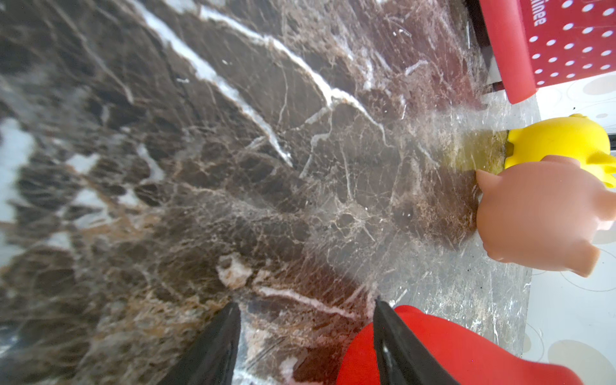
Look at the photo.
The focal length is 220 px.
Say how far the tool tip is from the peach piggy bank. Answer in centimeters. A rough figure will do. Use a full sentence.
Distance from the claw tips to the peach piggy bank is estimated at 27cm.
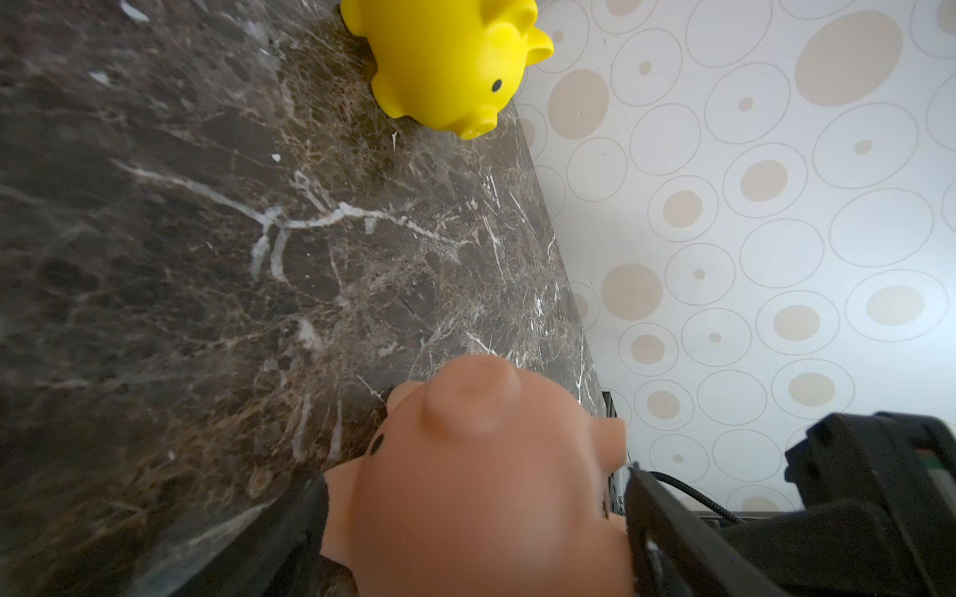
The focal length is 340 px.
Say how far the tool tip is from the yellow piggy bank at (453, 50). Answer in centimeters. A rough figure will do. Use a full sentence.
Distance from the claw tips to the yellow piggy bank at (453, 50) is estimated at 21cm.
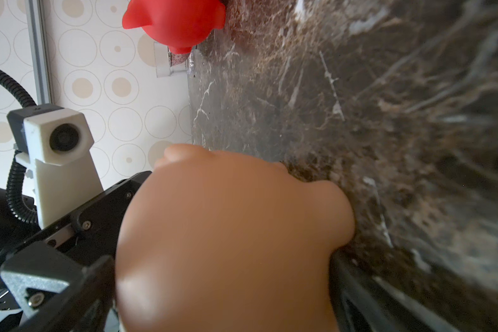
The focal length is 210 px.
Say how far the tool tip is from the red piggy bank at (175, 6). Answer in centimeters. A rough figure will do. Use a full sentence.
Distance from the claw tips to the red piggy bank at (175, 6) is estimated at 22cm.
